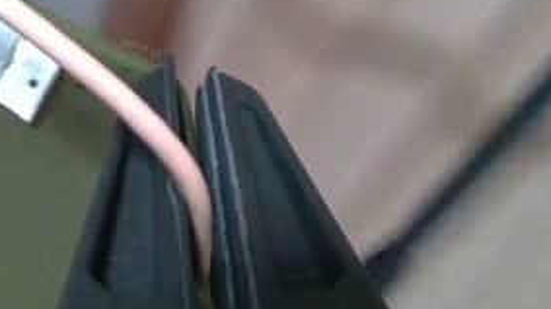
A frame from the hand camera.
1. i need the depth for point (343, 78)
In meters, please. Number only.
0.70
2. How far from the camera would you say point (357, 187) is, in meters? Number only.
0.79
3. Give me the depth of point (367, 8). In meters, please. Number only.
0.65
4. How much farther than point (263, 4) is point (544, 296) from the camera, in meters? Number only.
0.17
